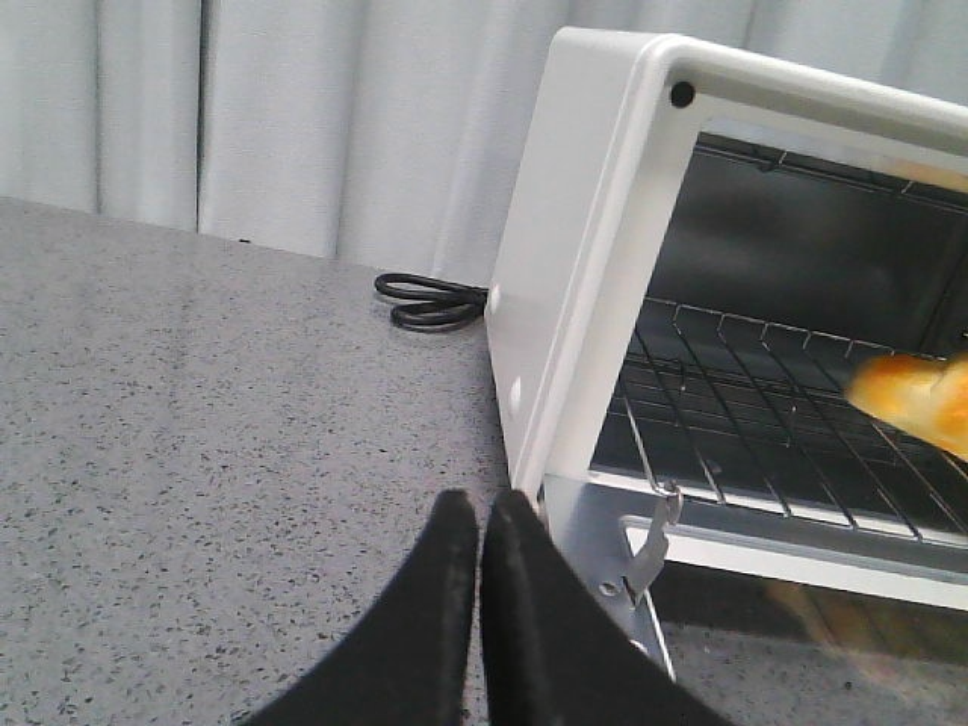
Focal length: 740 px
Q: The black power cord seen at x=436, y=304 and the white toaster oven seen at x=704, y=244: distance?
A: Roughly 7.4 inches in a straight line.
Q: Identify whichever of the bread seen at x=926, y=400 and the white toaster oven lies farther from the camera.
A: The more distant is the white toaster oven.
